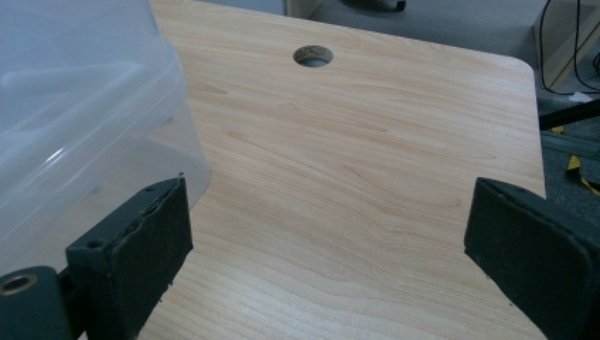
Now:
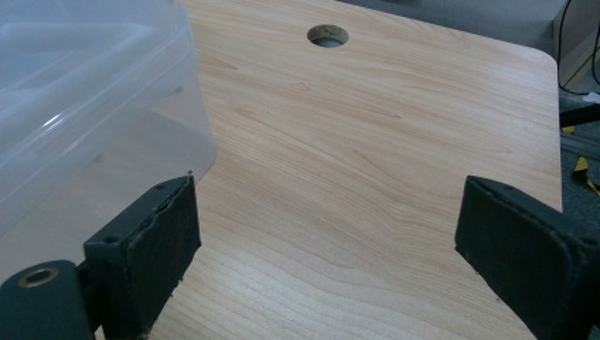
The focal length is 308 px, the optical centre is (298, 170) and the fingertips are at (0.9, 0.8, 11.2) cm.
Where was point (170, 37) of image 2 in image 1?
[160, 71]
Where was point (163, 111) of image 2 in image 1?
[157, 138]
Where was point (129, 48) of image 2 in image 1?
[122, 85]
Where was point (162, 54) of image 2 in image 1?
[153, 88]
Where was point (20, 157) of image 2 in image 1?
[22, 195]
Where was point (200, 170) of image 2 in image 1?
[195, 193]
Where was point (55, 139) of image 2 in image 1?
[55, 175]
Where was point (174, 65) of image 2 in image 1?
[165, 97]
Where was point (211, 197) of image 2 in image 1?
[207, 220]
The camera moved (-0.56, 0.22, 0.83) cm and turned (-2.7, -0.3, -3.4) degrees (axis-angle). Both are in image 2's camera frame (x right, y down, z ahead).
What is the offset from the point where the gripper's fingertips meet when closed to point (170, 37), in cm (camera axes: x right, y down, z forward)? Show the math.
Match in image 1: (160, 71)
Lens distortion: small
With the camera's turn undone = (160, 71) rotated by (2.7, 0.3, 3.4) degrees = (166, 47)
Parallax in y = 47 - 37 = 10 px
Pixels from centre = 47 - 170 = -123 px
Depth = (focal length * move down - pixels from centre * move ahead) / parallax = (308 * 0.22 - (-123) * 0.83) / 10 = (67.76 - (-102.09)) / 10 = 169.85 / 10 = 17.0 cm
Right of the camera = (x - centre x) * depth / focal length = (170 - 298) * 17.0 / 308 = -7.1 cm
Down from the camera = (y - centre y) * depth / focal length = (37 - 170) * 17.0 / 308 = -7.3 cm
From the fingertips = (right, down, depth) - fingertips = (-7.1, -7.3, 17.0) - (0.9, 0.8, 11.2) = (-8.0, -8.1, 5.8) cm
Would the fingertips close on that exact spot? no
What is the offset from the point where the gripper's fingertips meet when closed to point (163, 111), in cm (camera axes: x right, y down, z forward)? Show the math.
Match in image 1: (157, 138)
Lens distortion: small
With the camera's turn undone = (157, 138) rotated by (2.7, 0.3, 3.4) degrees = (161, 115)
Parallax in y = 115 - 111 = 4 px, too small to triangulate
Depth by eye: about 18.0 cm
Right of the camera = (x - centre x) * depth / focal length = (163 - 298) * 18.0 / 308 = -7.9 cm
Down from the camera = (y - centre y) * depth / focal length = (111 - 170) * 18.0 / 308 = -3.4 cm
From the fingertips = (right, down, depth) - fingertips = (-7.9, -3.4, 18.0) - (0.9, 0.8, 11.2) = (-8.8, -4.2, 6.8) cm
Would the fingertips close on that exact spot? no
